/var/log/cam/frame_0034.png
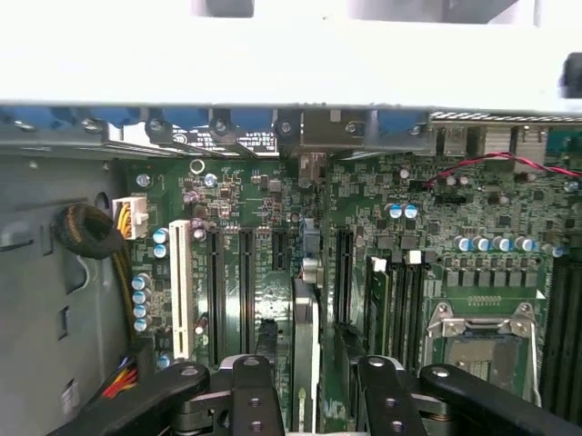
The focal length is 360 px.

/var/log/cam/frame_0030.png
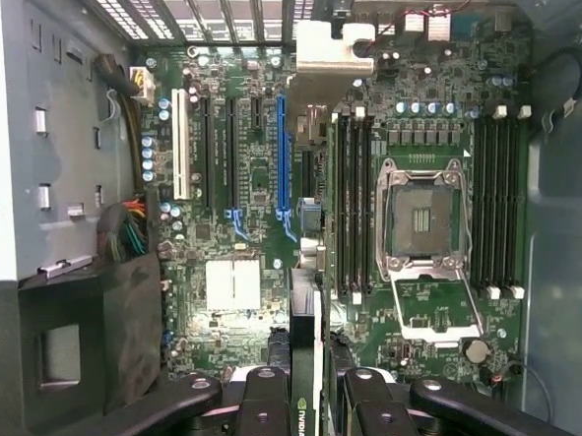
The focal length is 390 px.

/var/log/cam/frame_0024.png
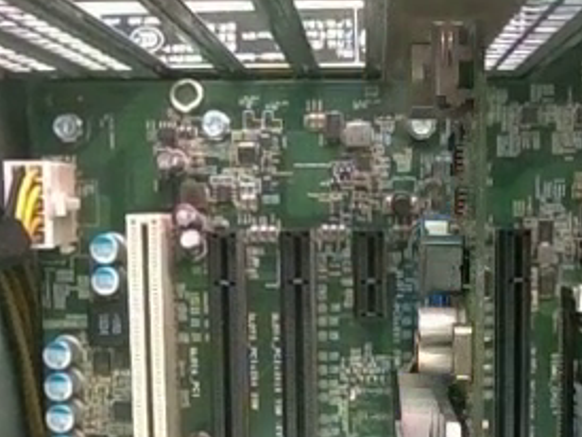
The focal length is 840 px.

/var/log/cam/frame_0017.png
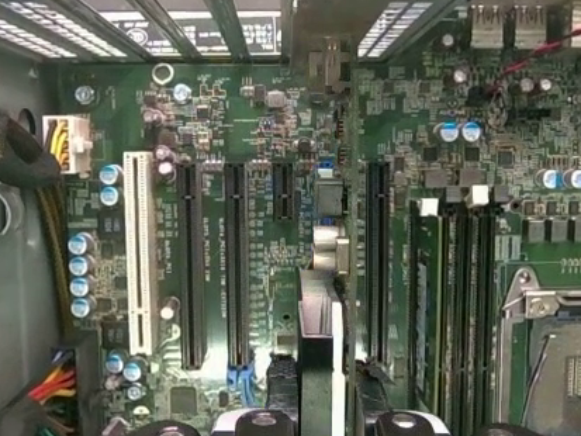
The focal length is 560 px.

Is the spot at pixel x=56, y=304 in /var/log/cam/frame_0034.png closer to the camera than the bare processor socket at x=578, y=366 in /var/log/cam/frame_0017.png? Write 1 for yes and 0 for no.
1
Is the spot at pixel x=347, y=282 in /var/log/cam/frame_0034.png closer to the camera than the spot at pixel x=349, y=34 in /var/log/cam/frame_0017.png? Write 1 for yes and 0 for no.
0
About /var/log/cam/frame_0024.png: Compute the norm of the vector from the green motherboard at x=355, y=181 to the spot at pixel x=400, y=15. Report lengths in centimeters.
8.1 centimeters.
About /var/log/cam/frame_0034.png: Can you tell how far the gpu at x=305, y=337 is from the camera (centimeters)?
16.3 centimeters.
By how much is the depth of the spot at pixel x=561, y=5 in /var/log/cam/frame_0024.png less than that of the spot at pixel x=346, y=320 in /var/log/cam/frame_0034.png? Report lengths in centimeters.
8.3 centimeters.
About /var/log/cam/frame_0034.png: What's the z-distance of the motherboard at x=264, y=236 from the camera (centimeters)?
22.8 centimeters.
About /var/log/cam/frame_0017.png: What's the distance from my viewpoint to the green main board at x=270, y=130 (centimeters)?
24.1 centimeters.
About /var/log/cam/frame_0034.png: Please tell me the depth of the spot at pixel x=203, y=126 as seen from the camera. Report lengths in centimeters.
11.1 centimeters.
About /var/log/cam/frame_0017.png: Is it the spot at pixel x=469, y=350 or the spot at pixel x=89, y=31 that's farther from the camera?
The spot at pixel x=469, y=350.
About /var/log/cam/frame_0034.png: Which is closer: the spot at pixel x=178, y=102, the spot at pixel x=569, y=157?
The spot at pixel x=178, y=102.
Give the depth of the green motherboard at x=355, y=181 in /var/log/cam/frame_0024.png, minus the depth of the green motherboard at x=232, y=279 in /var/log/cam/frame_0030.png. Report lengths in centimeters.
-7.9 centimeters.
